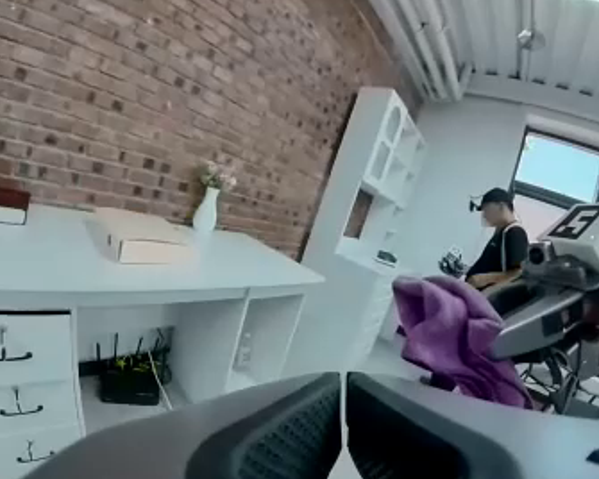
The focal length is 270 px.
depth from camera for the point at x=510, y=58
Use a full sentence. The range from the camera to the point at x=510, y=58 is 190.8 centimetres.
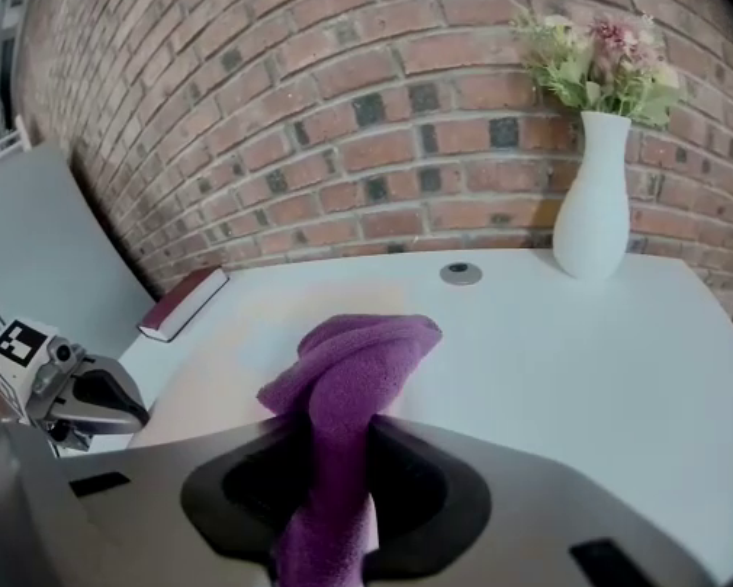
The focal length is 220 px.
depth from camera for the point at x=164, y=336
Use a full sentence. The range from the camera to the point at x=164, y=336 is 33.2 centimetres.
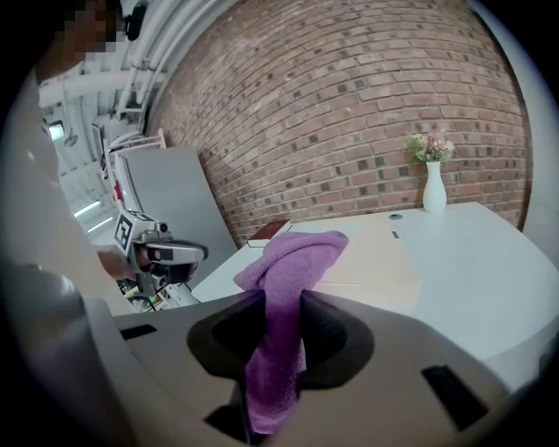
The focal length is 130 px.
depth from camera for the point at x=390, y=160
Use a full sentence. The range from the camera to the point at x=390, y=160 is 44.0 centimetres.
